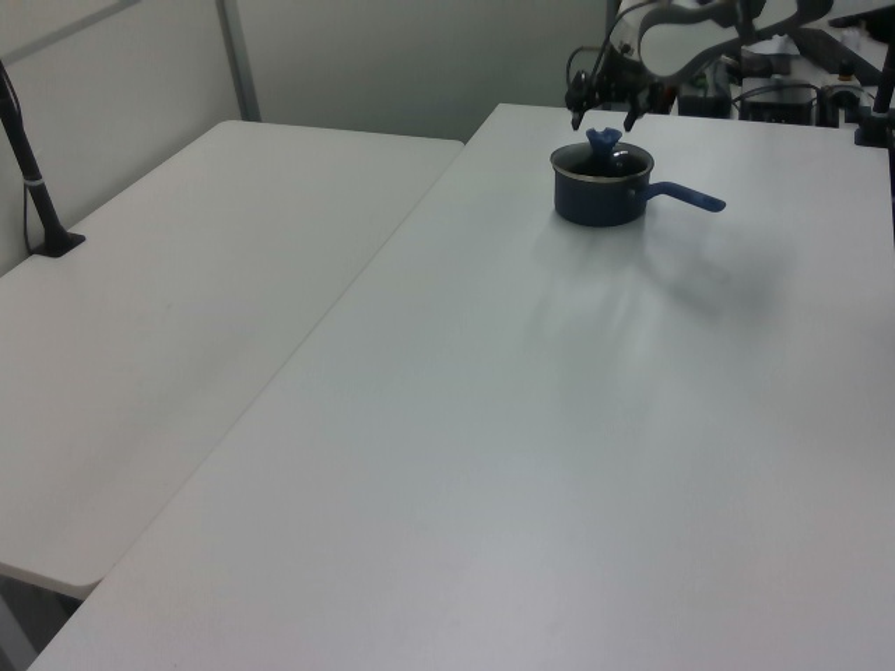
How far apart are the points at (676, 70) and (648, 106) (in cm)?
27.8
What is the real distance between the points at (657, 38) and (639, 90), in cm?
24.9
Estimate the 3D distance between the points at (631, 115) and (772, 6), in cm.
41.5
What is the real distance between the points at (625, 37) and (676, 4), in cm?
13.3
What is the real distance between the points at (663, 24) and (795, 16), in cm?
16.4
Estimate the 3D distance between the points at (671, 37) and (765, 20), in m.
0.118
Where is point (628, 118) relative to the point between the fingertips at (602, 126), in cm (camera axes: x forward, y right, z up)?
-0.2, 4.4, 1.3
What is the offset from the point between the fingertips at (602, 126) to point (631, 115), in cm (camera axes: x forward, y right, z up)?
-1.3, 4.6, 1.5
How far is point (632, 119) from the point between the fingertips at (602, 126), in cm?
5.1
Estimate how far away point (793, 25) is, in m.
1.000
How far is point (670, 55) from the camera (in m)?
1.097
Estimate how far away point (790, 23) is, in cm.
100.0
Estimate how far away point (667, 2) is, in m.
1.167
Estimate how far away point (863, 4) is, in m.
0.972
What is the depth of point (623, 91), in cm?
134.2
